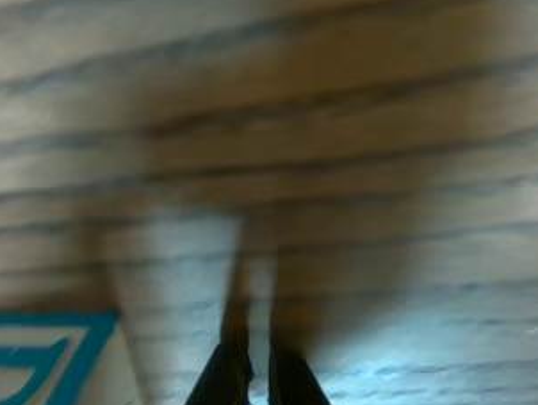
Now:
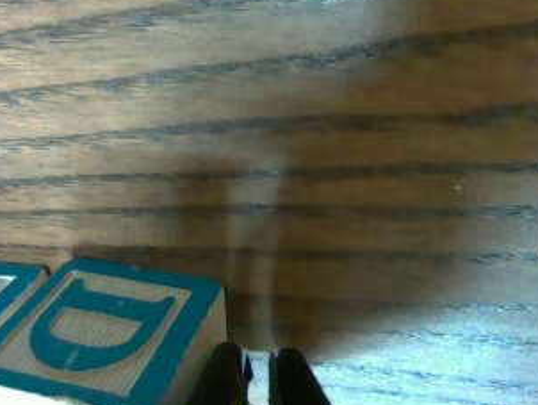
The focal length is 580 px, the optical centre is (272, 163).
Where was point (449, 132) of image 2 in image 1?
[154, 144]
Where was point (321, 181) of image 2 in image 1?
[52, 200]
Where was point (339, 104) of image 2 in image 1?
[50, 125]
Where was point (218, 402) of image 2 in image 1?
on the gripper
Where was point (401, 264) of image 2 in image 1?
[145, 273]
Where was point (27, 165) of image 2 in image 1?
out of view
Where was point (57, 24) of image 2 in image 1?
out of view
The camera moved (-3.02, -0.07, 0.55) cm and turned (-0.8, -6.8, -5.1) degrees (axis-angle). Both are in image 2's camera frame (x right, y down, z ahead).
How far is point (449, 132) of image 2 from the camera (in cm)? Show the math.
In image 1: (154, 144)
Lens distortion: small
With the camera's turn undone = (154, 144) rotated by (0.8, 6.8, 5.1) degrees = (227, 129)
Parallax in x = 227 - 449 = -222 px
Pixels from centre = 227 - 272 = -45 px
Depth = (focal length * move right - pixels from centre * move ahead) / parallax = (580 * (-3.02) - (-45) * 0.55) / (-222) = (-1751.6 - (-24.75)) / (-222) = -1726.85 / (-222) = 7.8 cm
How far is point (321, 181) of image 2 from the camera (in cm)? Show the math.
In image 1: (52, 200)
Lens distortion: small
With the camera's turn undone = (52, 200) rotated by (0.8, 6.8, 5.1) degrees = (126, 175)
Parallax in x = 126 - 321 = -195 px
Pixels from centre = 126 - 272 = -146 px
Depth = (focal length * move right - pixels from centre * move ahead) / parallax = (580 * (-3.02) - (-146) * 0.55) / (-195) = (-1751.6 - (-80.3)) / (-195) = -1671.3 / (-195) = 8.6 cm
